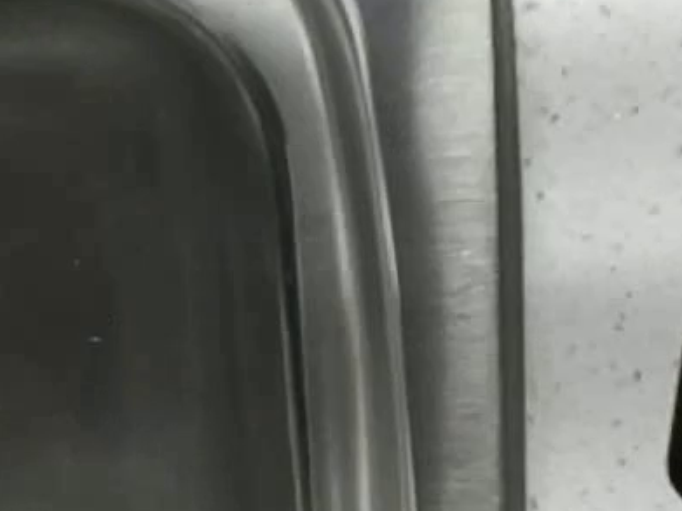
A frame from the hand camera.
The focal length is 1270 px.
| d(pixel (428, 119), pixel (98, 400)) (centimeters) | 19.7 |
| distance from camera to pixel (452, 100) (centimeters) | 28.2 |
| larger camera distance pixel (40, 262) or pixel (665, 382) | pixel (40, 262) |
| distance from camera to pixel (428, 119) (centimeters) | 28.2 |
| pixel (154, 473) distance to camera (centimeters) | 44.5 |
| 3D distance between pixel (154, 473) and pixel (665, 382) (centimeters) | 19.4 |
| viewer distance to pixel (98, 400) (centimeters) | 43.2 |
